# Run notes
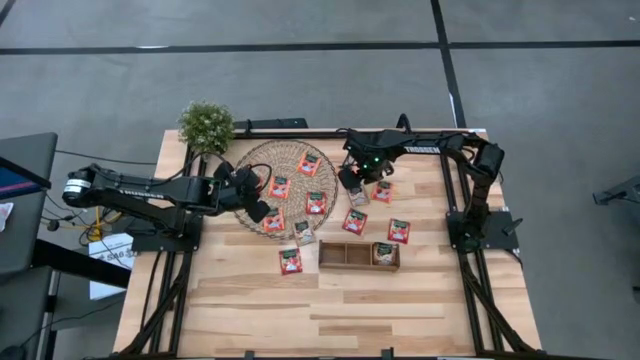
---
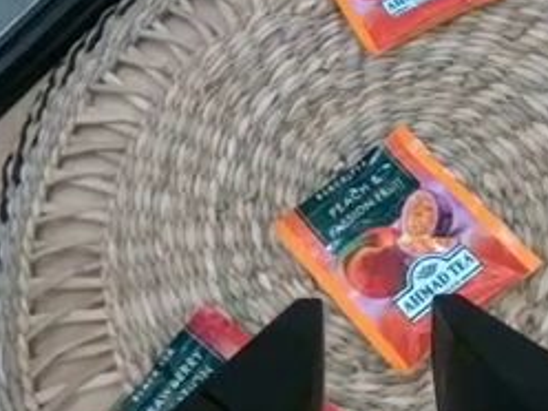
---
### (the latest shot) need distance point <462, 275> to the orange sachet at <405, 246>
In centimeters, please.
Around 2.3 cm, point to point.

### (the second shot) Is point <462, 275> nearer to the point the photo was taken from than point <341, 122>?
yes

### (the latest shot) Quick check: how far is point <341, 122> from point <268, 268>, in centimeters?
It's about 6.7 cm.

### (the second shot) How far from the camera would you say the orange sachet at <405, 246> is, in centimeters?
25.5 cm or so.

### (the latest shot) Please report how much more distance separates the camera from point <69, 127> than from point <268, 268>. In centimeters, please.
Point <69, 127> is farther by 5.9 cm.

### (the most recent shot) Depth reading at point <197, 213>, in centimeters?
About 29.6 cm from the camera.

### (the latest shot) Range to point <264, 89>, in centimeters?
Somewhere near 31.0 cm.

